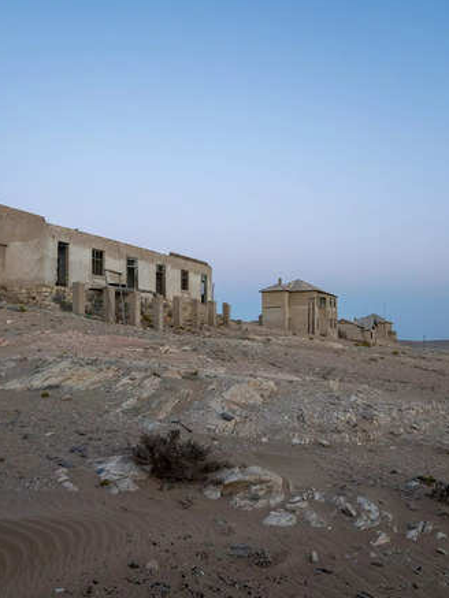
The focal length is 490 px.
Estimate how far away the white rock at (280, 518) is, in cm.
485.9
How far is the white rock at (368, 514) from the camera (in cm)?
495.3
